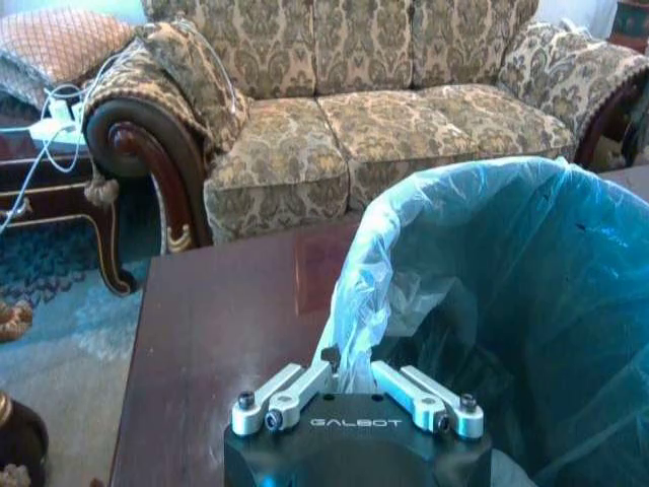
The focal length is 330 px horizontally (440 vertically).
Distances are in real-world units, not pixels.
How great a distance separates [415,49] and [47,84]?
5.177 feet

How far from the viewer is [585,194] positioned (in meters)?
0.239

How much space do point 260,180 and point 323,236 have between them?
0.419 m

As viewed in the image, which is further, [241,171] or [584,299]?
[241,171]

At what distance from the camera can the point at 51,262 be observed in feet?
4.864

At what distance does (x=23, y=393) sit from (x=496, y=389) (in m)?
1.482

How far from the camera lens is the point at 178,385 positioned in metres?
0.561

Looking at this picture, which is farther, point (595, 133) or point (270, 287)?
point (595, 133)

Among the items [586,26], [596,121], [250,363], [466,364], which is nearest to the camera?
[466,364]

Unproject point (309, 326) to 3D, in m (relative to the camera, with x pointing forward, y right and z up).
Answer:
(0.643, -0.036, -0.118)

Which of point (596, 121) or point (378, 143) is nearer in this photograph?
point (378, 143)

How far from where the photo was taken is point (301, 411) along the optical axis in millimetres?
151

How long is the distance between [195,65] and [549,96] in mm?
1588

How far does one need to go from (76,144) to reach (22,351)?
0.637 meters

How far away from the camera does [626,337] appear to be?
238 millimetres

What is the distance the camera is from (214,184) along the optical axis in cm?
113.7

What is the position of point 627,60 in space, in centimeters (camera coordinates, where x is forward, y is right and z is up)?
(137.3, 125.1, 57.8)

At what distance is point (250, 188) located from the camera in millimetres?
1147

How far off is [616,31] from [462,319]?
2.850 metres

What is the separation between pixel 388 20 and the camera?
1.627 m

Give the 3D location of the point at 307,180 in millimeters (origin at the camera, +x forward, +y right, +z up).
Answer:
(1186, -74, 175)

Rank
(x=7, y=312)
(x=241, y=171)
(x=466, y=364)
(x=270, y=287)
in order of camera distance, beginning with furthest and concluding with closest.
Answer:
(x=241, y=171)
(x=7, y=312)
(x=270, y=287)
(x=466, y=364)

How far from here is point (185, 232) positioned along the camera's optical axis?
1190 mm
